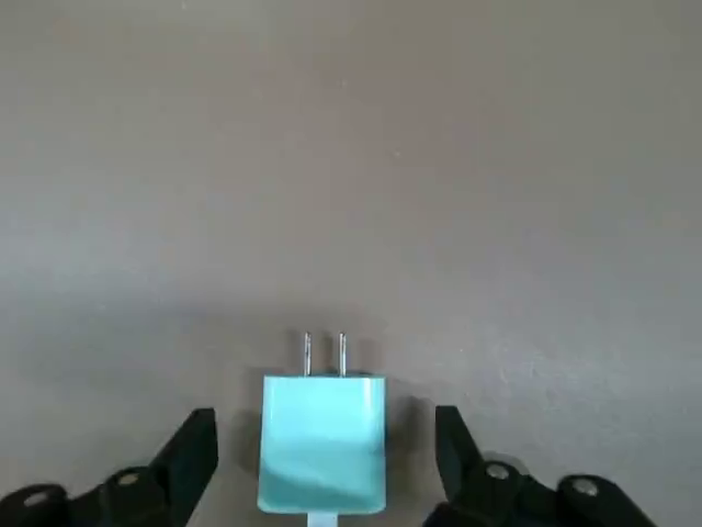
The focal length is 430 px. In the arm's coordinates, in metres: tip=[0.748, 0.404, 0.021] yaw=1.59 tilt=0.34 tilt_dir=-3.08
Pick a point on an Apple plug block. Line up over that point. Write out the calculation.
Apple plug block: at (324, 449)
Where the gripper would land: (329, 414)
Gap right in the picture ≈ -0.001 m
Gap up in the picture ≈ -0.010 m
Picture right, in the arm's axes = (cos(yaw), sin(yaw)) = (cos(1.59), sin(1.59)) = (-0.019, 1.000)
Picture up, in the arm's axes = (-sin(yaw), cos(yaw)) = (-1.000, -0.019)
Move = gap right · picture right + gap up · picture up = -0.001 · (-0.019, 1.000) + (-0.010) · (-1.000, -0.019) = (0.010, -0.001) m
Target = tip + move = (0.748, 0.404) + (0.010, -0.001) = (0.758, 0.403) m
Length of the move = √(0.010² + (-0.001)²) = 0.010 m
Lined up already (within 0.02 m)? 0.010 < 0.02, so yes
